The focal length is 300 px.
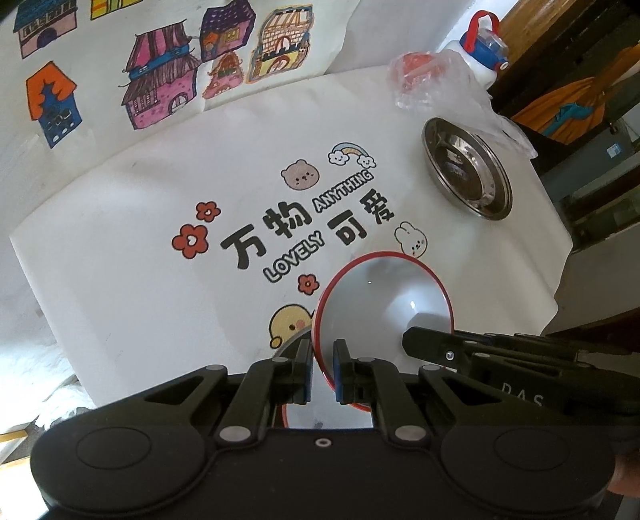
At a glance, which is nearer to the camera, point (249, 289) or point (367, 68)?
point (249, 289)

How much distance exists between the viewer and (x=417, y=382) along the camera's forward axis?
91 millimetres

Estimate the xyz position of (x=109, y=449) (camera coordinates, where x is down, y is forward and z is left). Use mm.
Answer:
(37, 44, 46)

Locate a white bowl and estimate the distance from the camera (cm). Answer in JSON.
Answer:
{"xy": [384, 296], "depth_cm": 17.2}

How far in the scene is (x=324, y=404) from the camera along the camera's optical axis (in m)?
0.224

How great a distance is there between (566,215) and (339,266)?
2.496 meters

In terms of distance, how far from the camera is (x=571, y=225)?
177.7 cm

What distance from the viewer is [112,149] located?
213mm

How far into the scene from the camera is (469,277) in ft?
1.042

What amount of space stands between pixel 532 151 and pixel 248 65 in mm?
330

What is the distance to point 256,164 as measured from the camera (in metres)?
0.271

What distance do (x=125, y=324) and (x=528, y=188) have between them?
2.021 feet

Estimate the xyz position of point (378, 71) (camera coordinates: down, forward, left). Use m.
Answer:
(-0.336, 0.398, -0.090)

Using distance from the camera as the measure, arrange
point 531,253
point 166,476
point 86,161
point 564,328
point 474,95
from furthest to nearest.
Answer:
point 564,328 > point 531,253 > point 474,95 > point 86,161 > point 166,476

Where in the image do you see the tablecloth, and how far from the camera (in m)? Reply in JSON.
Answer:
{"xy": [140, 280], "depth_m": 0.205}

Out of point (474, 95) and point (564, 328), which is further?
point (564, 328)

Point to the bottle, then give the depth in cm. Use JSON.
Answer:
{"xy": [482, 44], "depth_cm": 33.0}

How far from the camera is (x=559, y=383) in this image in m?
0.073

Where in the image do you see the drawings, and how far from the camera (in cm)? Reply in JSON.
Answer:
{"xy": [160, 80], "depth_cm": 19.2}

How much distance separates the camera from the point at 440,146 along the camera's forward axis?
0.353 meters

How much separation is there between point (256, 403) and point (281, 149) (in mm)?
271
